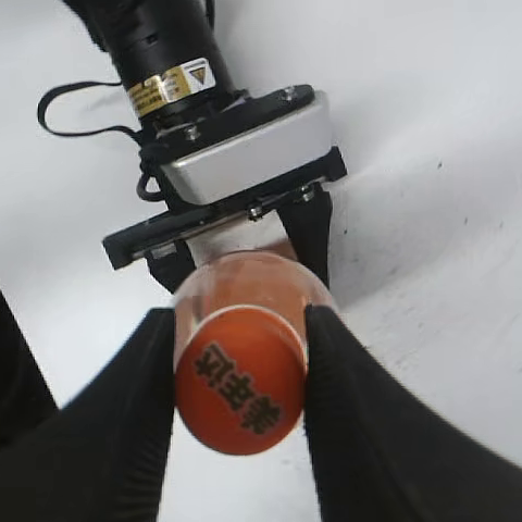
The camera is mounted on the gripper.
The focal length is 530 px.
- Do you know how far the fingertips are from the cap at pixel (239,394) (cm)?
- Roughly 1.5 cm.
